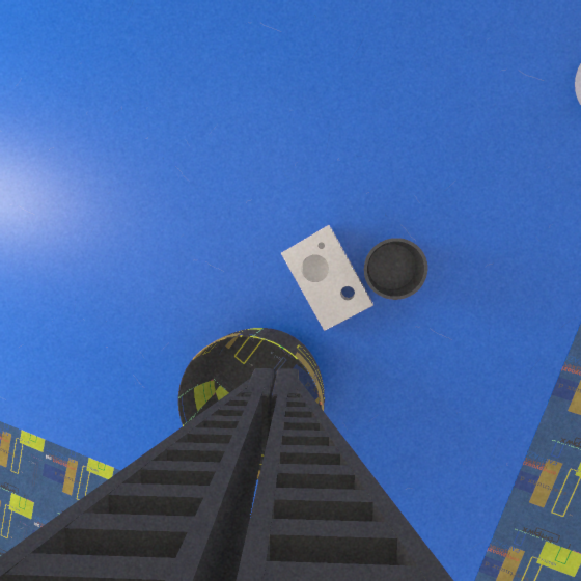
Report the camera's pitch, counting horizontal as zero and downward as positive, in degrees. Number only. 77
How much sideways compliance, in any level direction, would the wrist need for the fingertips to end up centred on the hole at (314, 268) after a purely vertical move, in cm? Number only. 4.1
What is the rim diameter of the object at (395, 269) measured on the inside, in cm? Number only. 6.2
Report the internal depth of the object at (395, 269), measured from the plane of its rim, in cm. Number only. 4.9
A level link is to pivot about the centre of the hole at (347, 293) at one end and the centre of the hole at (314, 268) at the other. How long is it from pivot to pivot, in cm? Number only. 5.1
